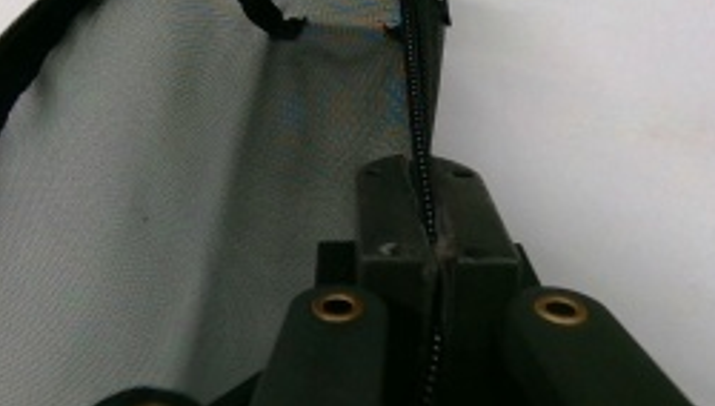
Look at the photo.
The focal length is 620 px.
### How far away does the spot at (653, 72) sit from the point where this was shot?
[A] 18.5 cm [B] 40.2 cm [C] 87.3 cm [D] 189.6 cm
A

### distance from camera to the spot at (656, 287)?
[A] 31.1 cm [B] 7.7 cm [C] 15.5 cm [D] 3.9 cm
C

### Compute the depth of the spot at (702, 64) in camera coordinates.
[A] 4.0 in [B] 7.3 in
B

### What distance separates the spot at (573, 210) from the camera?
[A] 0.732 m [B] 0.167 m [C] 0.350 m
B

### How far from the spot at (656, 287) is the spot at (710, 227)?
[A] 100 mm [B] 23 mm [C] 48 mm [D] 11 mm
B

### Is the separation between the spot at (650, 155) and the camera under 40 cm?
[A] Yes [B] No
A

